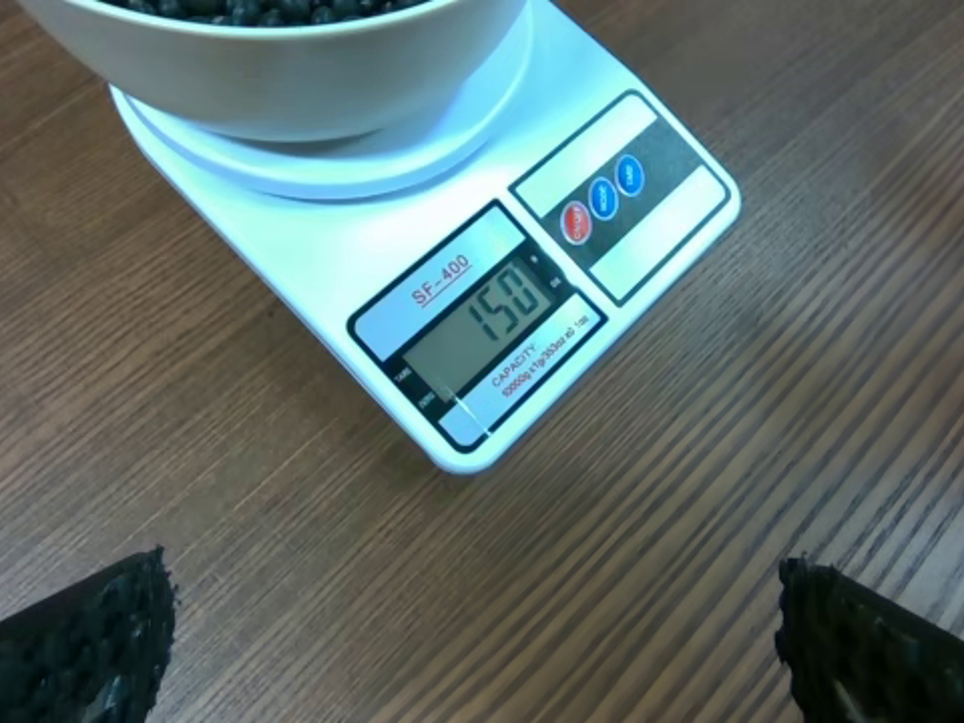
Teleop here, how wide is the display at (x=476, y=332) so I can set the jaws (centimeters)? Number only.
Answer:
2
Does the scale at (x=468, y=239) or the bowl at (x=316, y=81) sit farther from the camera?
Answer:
scale
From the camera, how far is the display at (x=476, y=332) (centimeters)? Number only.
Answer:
21
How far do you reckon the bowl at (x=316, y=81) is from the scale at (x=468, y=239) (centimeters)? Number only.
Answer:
8
